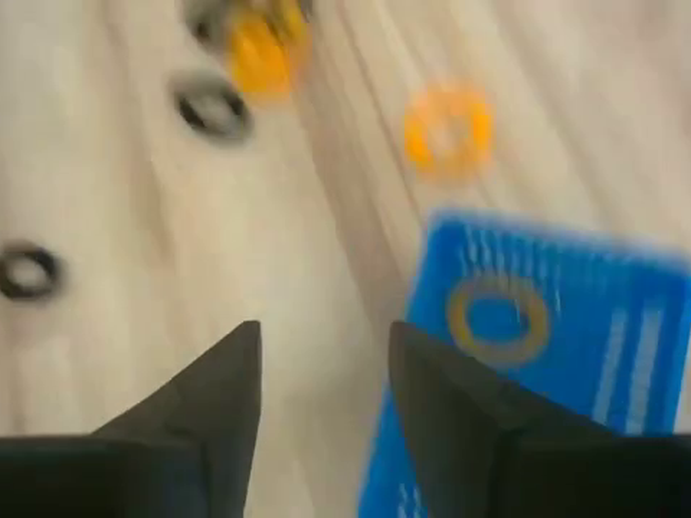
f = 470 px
1. If a cloth were dragged sideways across the view toward the right, which would be the final one it met, the black spring keychain located at (22, 289) or the orange keychain located at (444, 105)?
the orange keychain
2. Splitting the photo into two halves along a vertical line through the gripper, is the black spring keychain located at (22, 289) missing from the right or left part?
right
3. To reach the blue basket located at (613, 288) from the image centre, should the gripper move towards or away from the image's right edge?
towards
